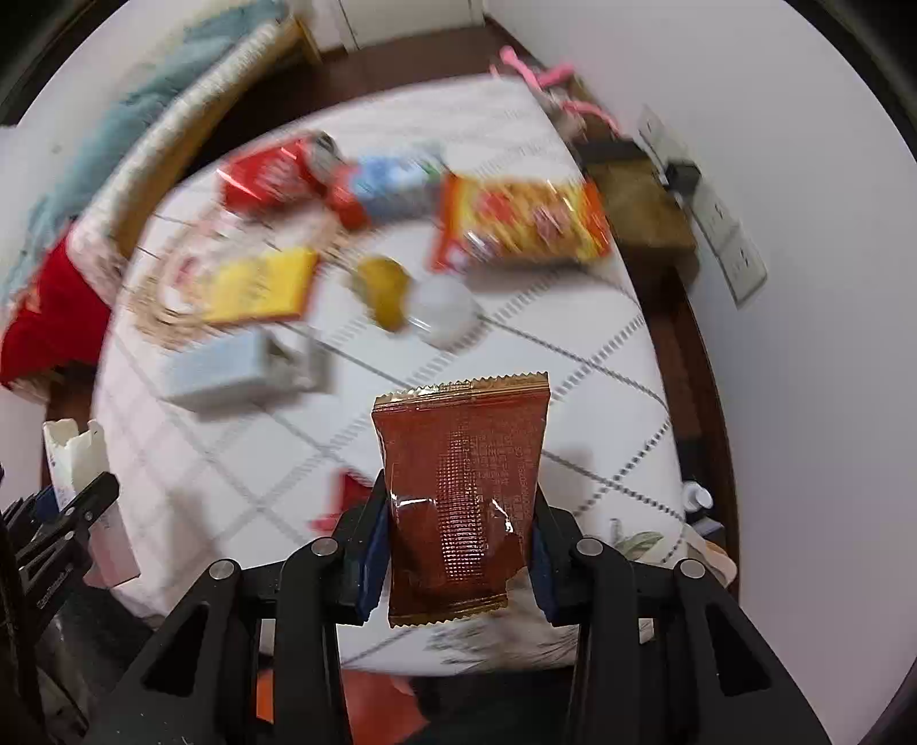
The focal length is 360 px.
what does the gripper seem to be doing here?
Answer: picking up a packaged item
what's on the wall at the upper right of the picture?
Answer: it's a row of white wall sockets with something black plugged in.
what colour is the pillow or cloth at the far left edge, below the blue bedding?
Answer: red
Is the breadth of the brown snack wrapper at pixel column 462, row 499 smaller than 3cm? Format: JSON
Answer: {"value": false}
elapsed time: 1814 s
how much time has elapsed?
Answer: 1814 seconds have elapsed.
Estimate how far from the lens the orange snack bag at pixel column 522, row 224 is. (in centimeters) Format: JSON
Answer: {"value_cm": 19}
